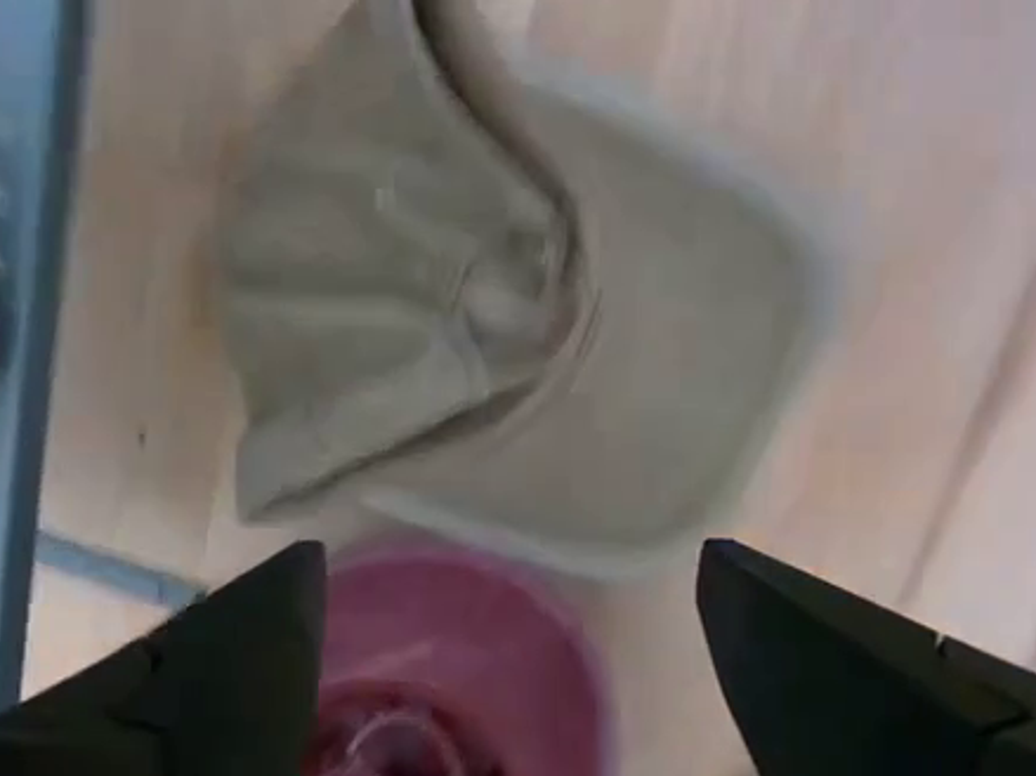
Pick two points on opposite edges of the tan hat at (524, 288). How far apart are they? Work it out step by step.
Physical size: about 23.6 cm
Opposite edges: (223, 239), (815, 336)
Apparent size = sqrt((815 - 223)^2 + (336 - 239)^2) = 600 px
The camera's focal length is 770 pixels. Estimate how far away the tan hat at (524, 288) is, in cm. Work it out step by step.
Distance = focal length * physical size / apparent size = 770 * 23.6 / 600 = 30.3 cm
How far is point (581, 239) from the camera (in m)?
0.282
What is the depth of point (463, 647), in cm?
28.7
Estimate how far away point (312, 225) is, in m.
0.312
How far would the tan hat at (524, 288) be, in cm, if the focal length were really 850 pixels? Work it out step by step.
Distance = focal length * physical size / apparent size = 850 * 23.6 / 600 = 33.4 cm
